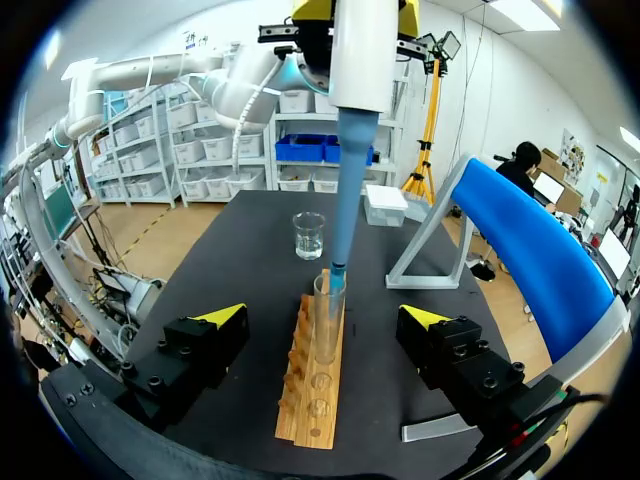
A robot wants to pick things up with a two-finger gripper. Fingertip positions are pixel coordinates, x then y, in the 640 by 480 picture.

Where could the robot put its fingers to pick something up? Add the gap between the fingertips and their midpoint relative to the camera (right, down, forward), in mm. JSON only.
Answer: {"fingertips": [[289, 233], [329, 232]], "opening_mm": 84, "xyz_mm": [-31, -1, 434]}

